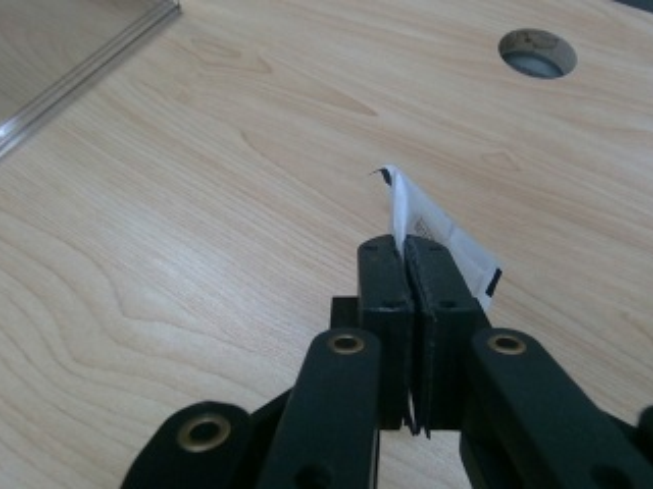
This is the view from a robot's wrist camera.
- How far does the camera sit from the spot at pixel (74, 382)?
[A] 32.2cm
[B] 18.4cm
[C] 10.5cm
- [B] 18.4cm
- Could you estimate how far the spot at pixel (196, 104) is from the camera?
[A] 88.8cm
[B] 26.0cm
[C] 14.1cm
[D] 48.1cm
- [B] 26.0cm
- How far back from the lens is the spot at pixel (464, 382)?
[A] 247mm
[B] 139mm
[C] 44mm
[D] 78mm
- [D] 78mm
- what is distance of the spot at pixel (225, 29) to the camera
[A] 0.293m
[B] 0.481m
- [A] 0.293m
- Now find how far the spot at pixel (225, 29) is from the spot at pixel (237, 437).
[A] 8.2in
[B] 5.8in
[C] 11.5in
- [C] 11.5in
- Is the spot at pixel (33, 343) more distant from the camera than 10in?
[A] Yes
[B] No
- [B] No
